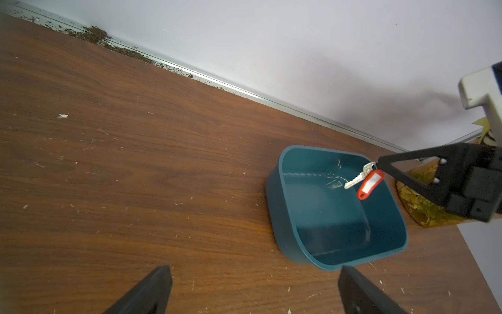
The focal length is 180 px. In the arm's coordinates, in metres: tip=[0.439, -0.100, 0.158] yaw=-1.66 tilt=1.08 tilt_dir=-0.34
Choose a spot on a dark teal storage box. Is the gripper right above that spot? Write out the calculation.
Dark teal storage box: pixel (333, 230)
Going straight down, the gripper lands at: (200, 279)
Offset right in the picture ≈ 0.221 m
Offset up in the picture ≈ 0.072 m
Picture right, in the arm's axes = (cos(yaw), sin(yaw)) = (cos(-1.66), sin(-1.66)) = (-0.089, -0.996)
Picture up, in the arm's axes = (-sin(yaw), cos(yaw)) = (0.996, -0.089)
Move = offset right * picture right + offset up * picture up = 0.221 * (-0.089, -0.996) + 0.072 * (0.996, -0.089) = (0.052, -0.227) m
New position = tip + move = (0.439, -0.100) + (0.052, -0.227) = (0.491, -0.327) m
Distance to move = sqrt(0.052^2 + (-0.227)^2) = 0.233 m
Lined up (within 0.02 m)? 0.233 >= 0.02, so no
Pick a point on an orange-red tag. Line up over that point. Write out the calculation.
Orange-red tag: pixel (375, 177)
Going straight down, the gripper lands at: (200, 279)
Offset right in the picture ≈ 0.205 m
Offset up in the picture ≈ 0.115 m
Picture right, in the arm's axes = (cos(yaw), sin(yaw)) = (cos(-1.66), sin(-1.66)) = (-0.089, -0.996)
Picture up, in the arm's axes = (-sin(yaw), cos(yaw)) = (0.996, -0.089)
Move = offset right * picture right + offset up * picture up = 0.205 * (-0.089, -0.996) + 0.115 * (0.996, -0.089) = (0.096, -0.214) m
New position = tip + move = (0.439, -0.100) + (0.096, -0.214) = (0.535, -0.314) m
Distance to move = sqrt(0.096^2 + (-0.214)^2) = 0.235 m
Lined up before moving (within 0.02 m)? 0.235 >= 0.02, so no
